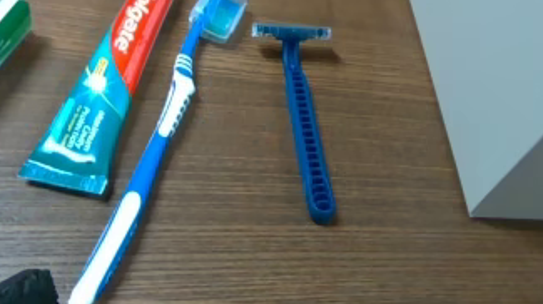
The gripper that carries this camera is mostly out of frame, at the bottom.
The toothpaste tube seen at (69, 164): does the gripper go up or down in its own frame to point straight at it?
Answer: Down
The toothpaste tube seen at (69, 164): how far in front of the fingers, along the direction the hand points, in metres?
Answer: Approx. 0.117 metres
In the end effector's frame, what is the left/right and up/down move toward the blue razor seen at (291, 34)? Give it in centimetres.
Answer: 1.6 centimetres left, 2.3 centimetres down
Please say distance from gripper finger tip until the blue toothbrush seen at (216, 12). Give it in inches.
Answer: Approx. 8.8 inches
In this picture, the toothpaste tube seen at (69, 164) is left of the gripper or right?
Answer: Left
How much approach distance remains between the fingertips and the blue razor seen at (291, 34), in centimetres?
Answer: Approx. 21.0 centimetres
